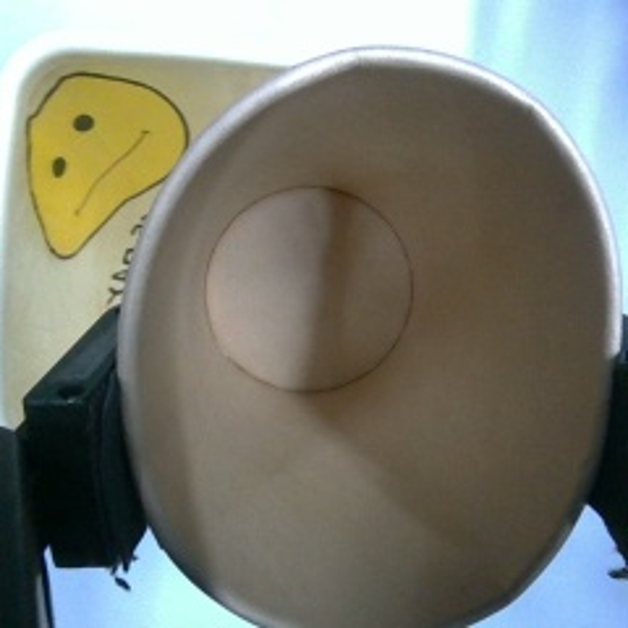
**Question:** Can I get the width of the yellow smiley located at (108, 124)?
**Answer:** 6.4 centimeters

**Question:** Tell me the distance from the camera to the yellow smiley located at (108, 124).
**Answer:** 22.7 centimeters

